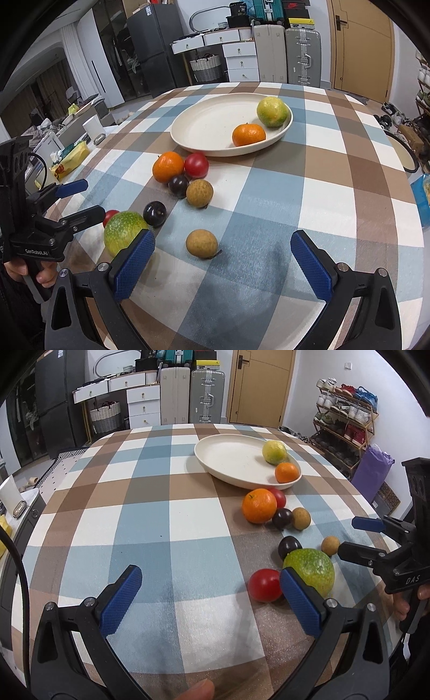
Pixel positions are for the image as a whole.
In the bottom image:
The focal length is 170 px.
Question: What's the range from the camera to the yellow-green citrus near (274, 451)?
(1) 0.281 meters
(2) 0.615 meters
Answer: 1

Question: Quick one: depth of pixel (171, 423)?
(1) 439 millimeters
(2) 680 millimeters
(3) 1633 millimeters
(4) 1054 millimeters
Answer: 3

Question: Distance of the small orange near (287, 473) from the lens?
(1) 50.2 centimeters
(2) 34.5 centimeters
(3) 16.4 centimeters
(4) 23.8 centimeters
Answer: 4

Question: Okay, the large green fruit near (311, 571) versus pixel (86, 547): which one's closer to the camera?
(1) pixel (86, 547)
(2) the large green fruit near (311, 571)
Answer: 2

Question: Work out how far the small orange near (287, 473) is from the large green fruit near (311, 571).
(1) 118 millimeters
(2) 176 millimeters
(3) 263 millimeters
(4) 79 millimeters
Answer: 2

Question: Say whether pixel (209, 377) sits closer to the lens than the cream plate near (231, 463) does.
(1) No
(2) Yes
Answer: 1

